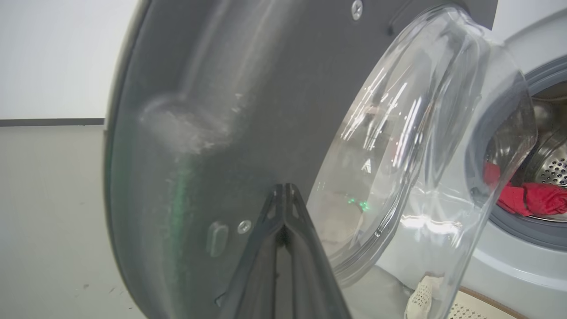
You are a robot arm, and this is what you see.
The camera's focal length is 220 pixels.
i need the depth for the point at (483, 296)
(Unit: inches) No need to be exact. 17
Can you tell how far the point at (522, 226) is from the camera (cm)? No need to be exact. 36
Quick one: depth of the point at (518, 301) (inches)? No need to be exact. 15
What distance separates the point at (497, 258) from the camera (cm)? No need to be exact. 40
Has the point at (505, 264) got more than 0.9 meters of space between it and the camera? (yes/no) no
